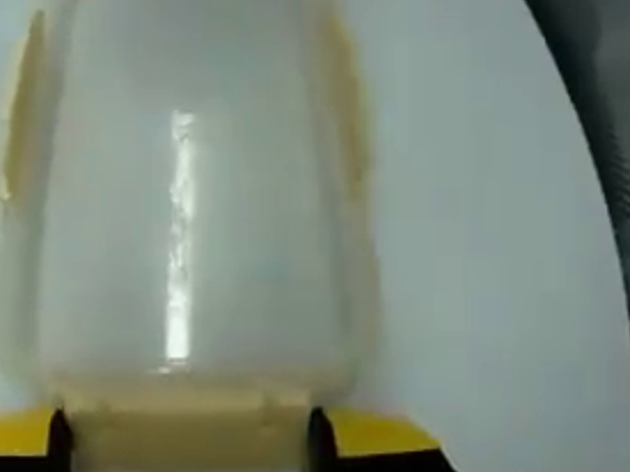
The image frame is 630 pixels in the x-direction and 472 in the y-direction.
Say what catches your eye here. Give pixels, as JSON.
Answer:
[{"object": "clear plastic food container", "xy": [184, 184]}]

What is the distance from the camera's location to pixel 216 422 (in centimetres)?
12.7

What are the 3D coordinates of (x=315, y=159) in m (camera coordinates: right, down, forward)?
(0.000, -0.025, 0.161)

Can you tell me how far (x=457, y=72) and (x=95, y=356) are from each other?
172 millimetres

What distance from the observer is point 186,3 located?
0.173 m

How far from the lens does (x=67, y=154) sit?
14.1cm

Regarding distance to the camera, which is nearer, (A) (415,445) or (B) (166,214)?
(A) (415,445)

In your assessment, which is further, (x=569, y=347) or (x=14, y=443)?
(x=569, y=347)

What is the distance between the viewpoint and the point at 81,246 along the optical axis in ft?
0.438

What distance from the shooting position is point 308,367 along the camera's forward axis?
138 mm

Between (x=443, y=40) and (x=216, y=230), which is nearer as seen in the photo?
(x=216, y=230)

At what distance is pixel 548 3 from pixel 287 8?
0.164 metres

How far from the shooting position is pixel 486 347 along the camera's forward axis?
0.153 meters

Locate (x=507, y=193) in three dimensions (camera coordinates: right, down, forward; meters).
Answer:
(0.074, -0.014, 0.175)

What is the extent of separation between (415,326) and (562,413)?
0.070 meters

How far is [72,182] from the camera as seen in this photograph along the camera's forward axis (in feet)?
0.455

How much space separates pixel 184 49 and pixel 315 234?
8.3 centimetres

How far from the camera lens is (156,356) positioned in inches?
5.07
